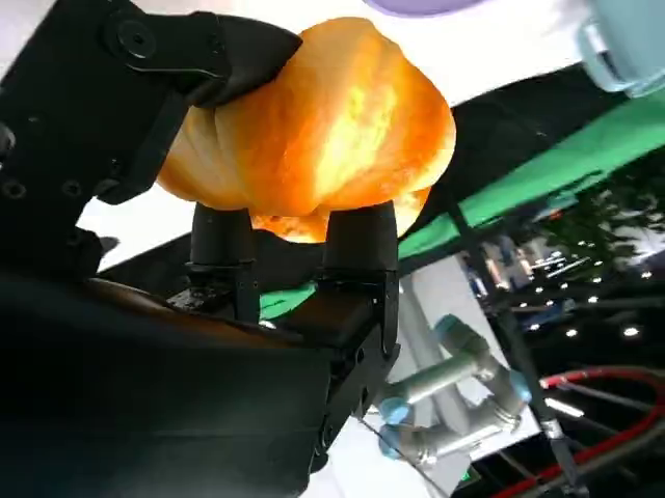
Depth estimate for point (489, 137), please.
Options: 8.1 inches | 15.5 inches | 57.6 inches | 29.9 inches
29.9 inches
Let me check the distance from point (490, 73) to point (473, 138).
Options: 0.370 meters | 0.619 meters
0.370 meters
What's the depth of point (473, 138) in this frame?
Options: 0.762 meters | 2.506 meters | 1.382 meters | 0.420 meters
0.762 meters
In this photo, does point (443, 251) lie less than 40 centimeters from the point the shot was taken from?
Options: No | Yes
No
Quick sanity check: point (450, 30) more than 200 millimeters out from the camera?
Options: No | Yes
Yes
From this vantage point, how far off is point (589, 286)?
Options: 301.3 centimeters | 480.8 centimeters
480.8 centimeters
